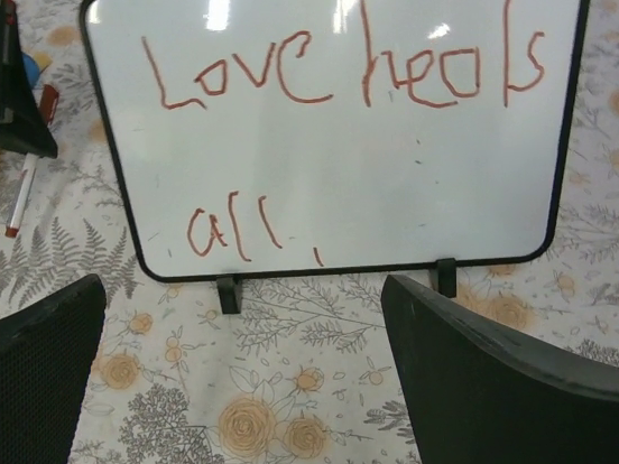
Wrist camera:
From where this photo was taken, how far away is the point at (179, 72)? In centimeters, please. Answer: 30.0 centimeters
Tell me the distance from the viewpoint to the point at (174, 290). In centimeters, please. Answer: 39.0 centimeters
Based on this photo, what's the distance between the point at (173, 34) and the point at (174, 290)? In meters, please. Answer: 0.200 meters
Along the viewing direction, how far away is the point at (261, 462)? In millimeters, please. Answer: 327 millimeters
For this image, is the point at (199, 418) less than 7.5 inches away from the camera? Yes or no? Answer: no
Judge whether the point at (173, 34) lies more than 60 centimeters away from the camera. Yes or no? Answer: no
